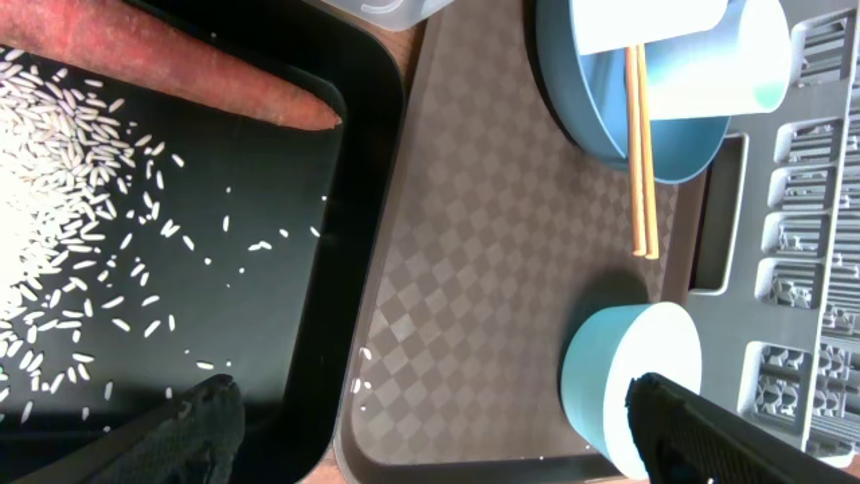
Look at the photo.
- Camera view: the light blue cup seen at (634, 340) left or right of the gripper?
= right
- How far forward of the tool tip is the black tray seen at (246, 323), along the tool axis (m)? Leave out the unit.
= 0.083
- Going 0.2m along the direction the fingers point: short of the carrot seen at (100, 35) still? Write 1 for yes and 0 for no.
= 0
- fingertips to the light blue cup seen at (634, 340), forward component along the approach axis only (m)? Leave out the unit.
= 0.149
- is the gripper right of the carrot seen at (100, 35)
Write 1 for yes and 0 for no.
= 1
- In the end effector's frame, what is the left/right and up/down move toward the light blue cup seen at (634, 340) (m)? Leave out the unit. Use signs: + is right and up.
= (0.128, -0.104)
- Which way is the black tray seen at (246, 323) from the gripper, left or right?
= left
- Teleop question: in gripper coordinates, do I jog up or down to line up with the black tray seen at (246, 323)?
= down
